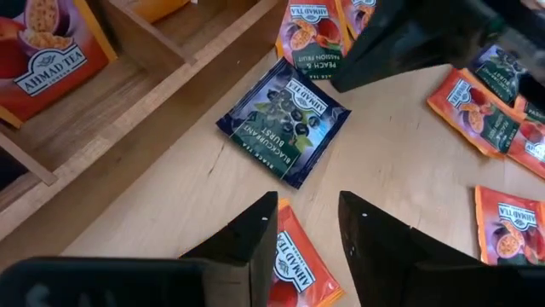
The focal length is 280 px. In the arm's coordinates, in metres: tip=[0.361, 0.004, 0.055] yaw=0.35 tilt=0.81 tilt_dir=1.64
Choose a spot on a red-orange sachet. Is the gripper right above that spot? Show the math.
Red-orange sachet: pixel (295, 265)
Where the gripper would land: (266, 226)
Gap right in the picture ≈ 0.017 m
Gap up in the picture ≈ -0.020 m
Picture right, in the arm's axes = (cos(yaw), sin(yaw)) = (cos(0.35), sin(0.35)) = (0.939, 0.343)
Picture up, in the arm's axes = (-sin(yaw), cos(yaw)) = (-0.343, 0.939)
Move = gap right · picture right + gap up · picture up = 0.017 · (0.939, 0.343) + (-0.020) · (-0.343, 0.939) = (0.023, -0.013) m
Target = tip + move = (0.361, 0.004) + (0.023, -0.013) = (0.384, -0.009) m
Length of the move = √(0.023² + (-0.013)²) = 0.026 m
Lined up (within 0.02 m)? 0.026 ≥ 0.02, so no
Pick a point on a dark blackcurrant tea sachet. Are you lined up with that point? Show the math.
Dark blackcurrant tea sachet: pixel (284, 128)
Where the gripper would land: (266, 226)
Gap right in the picture ≈ 0.010 m
Gap up in the picture ≈ 0.063 m
Picture right, in the arm's axes = (cos(yaw), sin(yaw)) = (cos(0.35), sin(0.35)) = (0.939, 0.343)
Picture up, in the arm's axes = (-sin(yaw), cos(yaw)) = (-0.343, 0.939)
Move = gap right · picture right + gap up · picture up = 0.010 · (0.939, 0.343) + 0.063 · (-0.343, 0.939) = (-0.012, 0.063) m
Target = tip + move = (0.361, 0.004) + (-0.012, 0.063) = (0.349, 0.067) m
Length of the move = √((-0.012)² + 0.063²) = 0.064 m
Lined up (within 0.02 m)? 0.064 ≥ 0.02, so no
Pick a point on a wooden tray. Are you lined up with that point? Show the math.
Wooden tray: pixel (170, 94)
Where the gripper would land: (266, 226)
Gap right in the picture ≈ -0.056 m
Gap up in the picture ≈ 0.049 m
Picture right, in the arm's axes = (cos(yaw), sin(yaw)) = (cos(0.35), sin(0.35)) = (0.939, 0.343)
Picture up, in the arm's axes = (-sin(yaw), cos(yaw)) = (-0.343, 0.939)
Move = gap right · picture right + gap up · picture up = -0.056 · (0.939, 0.343) + 0.049 · (-0.343, 0.939) = (-0.069, 0.027) m
Target = tip + move = (0.361, 0.004) + (-0.069, 0.027) = (0.292, 0.031) m
Length of the move = √((-0.069)² + 0.027²) = 0.074 m
Lined up (within 0.02 m)? 0.074 ≥ 0.02, so no
